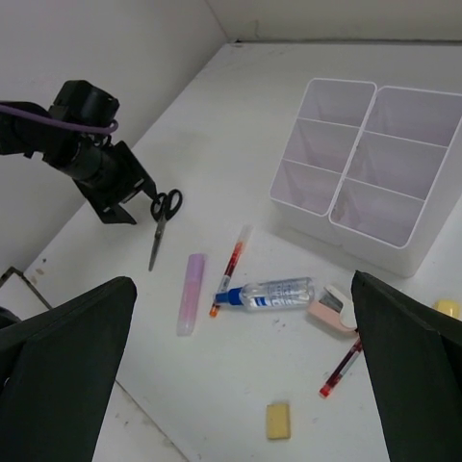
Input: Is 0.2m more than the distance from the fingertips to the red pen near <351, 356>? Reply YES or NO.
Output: NO.
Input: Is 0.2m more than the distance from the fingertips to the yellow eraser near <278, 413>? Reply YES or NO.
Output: NO.
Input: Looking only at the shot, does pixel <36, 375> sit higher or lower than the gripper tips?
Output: Lower.
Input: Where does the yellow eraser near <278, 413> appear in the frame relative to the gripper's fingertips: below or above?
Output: Below.
